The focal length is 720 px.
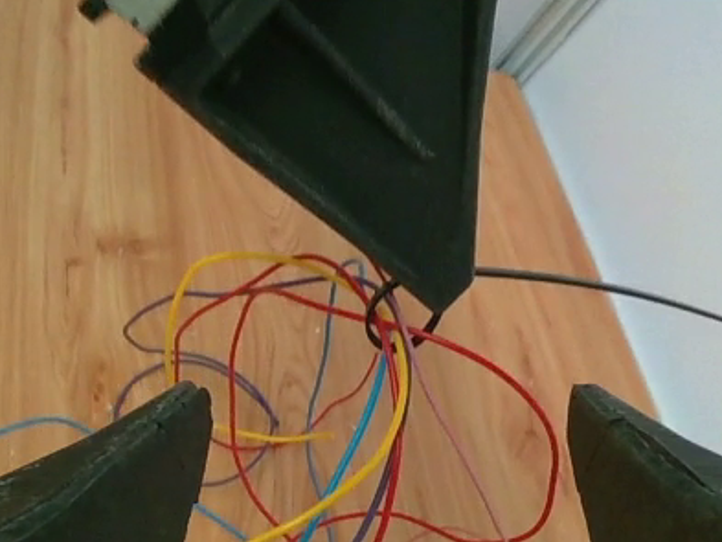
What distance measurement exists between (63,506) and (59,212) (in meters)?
0.332

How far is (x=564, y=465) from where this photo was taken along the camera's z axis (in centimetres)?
47.4

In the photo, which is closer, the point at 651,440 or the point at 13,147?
the point at 651,440

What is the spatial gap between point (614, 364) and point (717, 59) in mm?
281

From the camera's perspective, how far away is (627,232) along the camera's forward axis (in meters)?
0.658

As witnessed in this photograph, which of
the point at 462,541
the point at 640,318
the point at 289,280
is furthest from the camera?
the point at 640,318

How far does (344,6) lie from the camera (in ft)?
0.429

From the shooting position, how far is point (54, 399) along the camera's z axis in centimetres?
32.4

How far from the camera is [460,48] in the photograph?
140mm

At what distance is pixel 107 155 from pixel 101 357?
5.29 inches

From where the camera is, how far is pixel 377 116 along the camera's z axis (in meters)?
0.140

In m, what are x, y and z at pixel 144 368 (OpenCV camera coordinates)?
(-0.107, 0.049, 0.357)

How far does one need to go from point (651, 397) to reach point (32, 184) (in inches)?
18.94

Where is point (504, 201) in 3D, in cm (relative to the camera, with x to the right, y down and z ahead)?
(12.7, -6.1, 63.1)

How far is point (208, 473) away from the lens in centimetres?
34.2

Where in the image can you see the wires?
(379, 452)

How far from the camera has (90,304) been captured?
0.362 metres

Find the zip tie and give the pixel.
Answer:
(401, 313)

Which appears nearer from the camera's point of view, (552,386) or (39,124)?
(39,124)
